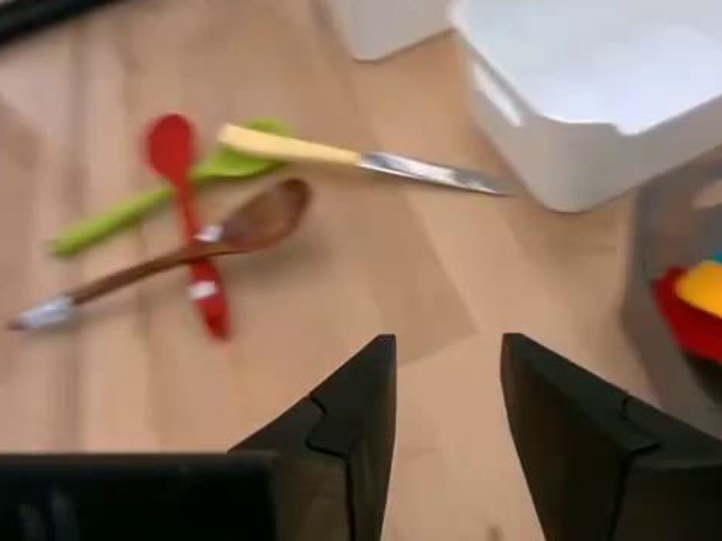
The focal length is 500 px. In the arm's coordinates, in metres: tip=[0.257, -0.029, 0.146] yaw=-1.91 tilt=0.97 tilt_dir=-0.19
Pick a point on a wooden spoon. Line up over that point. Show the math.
Wooden spoon: at (200, 252)
Going straight down, the gripper lands at: (491, 491)
Offset right in the image ≈ -0.169 m
Offset up in the image ≈ 0.143 m
Image right, in the arm's axes = (cos(yaw), sin(yaw)) = (cos(-1.91), sin(-1.91)) = (-0.333, -0.943)
Image up, in the arm's axes = (-sin(yaw), cos(yaw)) = (0.943, -0.333)
Move = offset right × image right + offset up × image up = -0.169 × (-0.333, -0.943) + 0.143 × (0.943, -0.333) = (0.191, 0.112) m
New position = tip + move = (0.257, -0.029) + (0.191, 0.112) = (0.448, 0.083) m
Distance to move = √(0.191² + 0.112²) = 0.221 m
Lined up to begin with (within 0.02 m)? 0.221 ≥ 0.02, so no
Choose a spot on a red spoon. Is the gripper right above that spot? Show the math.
Red spoon: at (172, 147)
Going straight down, the gripper lands at: (491, 491)
Offset right in the image ≈ -0.215 m
Offset up in the image ≈ 0.245 m
Image right, in the arm's axes = (cos(yaw), sin(yaw)) = (cos(-1.91), sin(-1.91)) = (-0.333, -0.943)
Image up, in the arm's axes = (-sin(yaw), cos(yaw)) = (0.943, -0.333)
Move = offset right × image right + offset up × image up = -0.215 × (-0.333, -0.943) + 0.245 × (0.943, -0.333) = (0.303, 0.121) m
New position = tip + move = (0.257, -0.029) + (0.303, 0.121) = (0.560, 0.092) m
Distance to move = √(0.303² + 0.121²) = 0.326 m
Lined up (within 0.02 m)? 0.326 ≥ 0.02, so no
